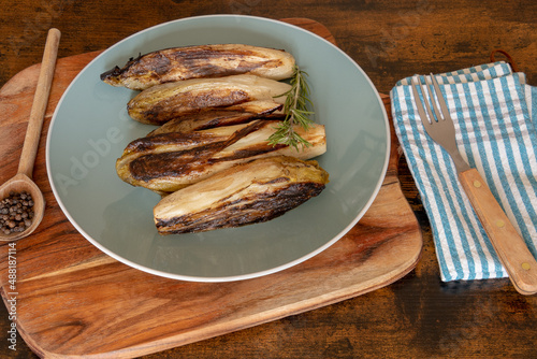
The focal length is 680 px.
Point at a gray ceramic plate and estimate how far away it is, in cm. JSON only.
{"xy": [214, 250], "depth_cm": 50.2}
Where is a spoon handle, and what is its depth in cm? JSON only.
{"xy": [40, 103], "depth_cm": 58.0}
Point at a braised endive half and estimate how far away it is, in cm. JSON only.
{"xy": [206, 154], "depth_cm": 50.8}
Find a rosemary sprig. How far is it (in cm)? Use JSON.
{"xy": [294, 113], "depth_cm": 51.5}
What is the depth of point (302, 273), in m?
0.511
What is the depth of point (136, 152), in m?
0.517
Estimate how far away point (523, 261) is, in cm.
50.2
